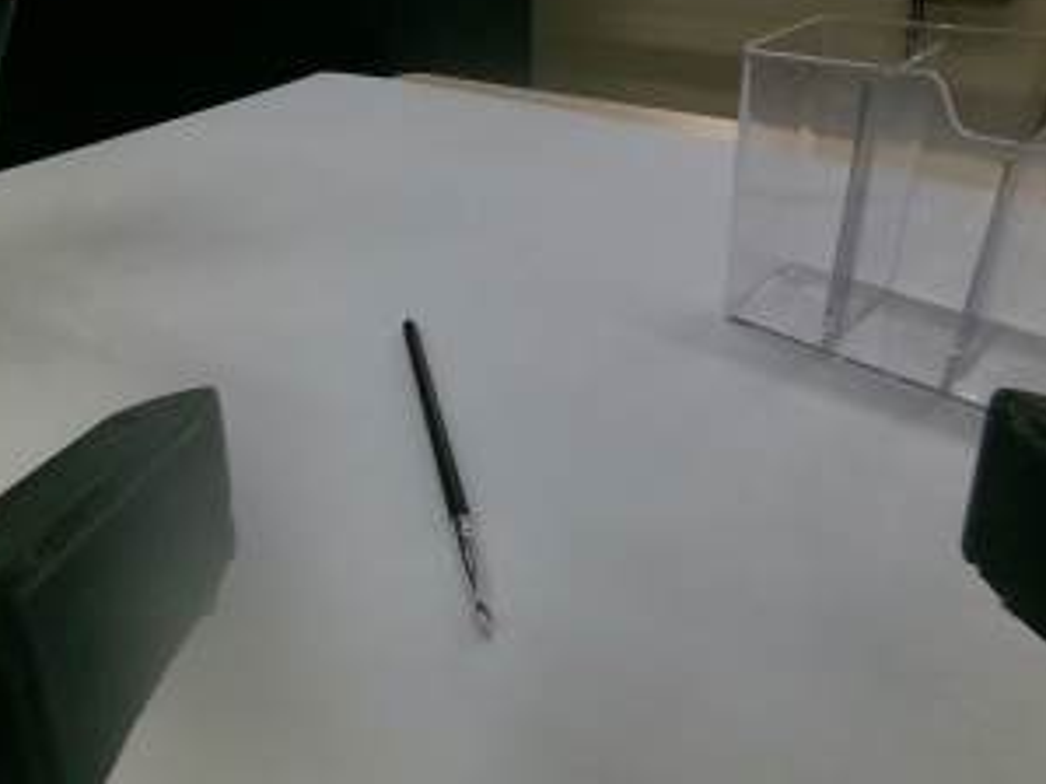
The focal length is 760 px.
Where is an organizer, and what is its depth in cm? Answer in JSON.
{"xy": [984, 169], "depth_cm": 20.5}
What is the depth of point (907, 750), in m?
0.15
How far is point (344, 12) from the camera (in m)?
1.05
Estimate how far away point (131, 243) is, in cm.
39.3
